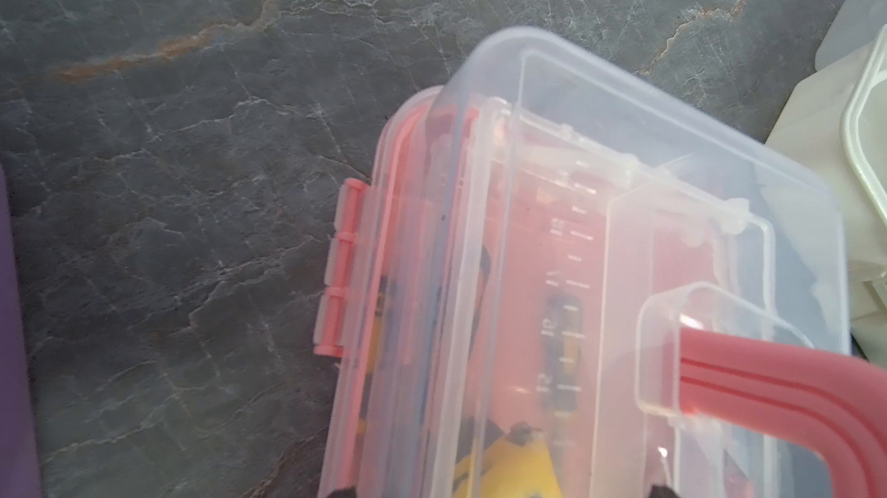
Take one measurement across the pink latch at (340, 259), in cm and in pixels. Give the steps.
Actual size ~ 6.7 cm
Edge pixels: (327, 355), (353, 178)
Size in pixels = sqrt((353 - 327)**2 + (355 - 178)**2) = 179 px
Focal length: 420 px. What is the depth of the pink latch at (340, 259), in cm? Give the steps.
Depth = focal length * actual size / size in pixels = 420 * 6.7 / 179 = 15.7 cm
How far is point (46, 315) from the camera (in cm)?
14.5
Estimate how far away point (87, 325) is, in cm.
14.9
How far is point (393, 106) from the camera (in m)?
0.210
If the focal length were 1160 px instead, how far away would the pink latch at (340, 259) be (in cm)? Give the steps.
Depth = focal length * actual size / size in pixels = 1160 * 6.7 / 179 = 43.4 cm
